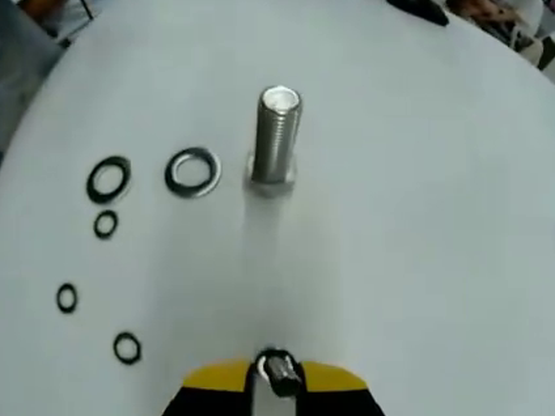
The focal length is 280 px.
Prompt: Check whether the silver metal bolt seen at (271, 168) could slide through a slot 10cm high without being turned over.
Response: yes

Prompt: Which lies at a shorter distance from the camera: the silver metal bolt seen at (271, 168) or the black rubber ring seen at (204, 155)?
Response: the silver metal bolt

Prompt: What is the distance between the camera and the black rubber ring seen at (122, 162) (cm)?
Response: 16.2cm

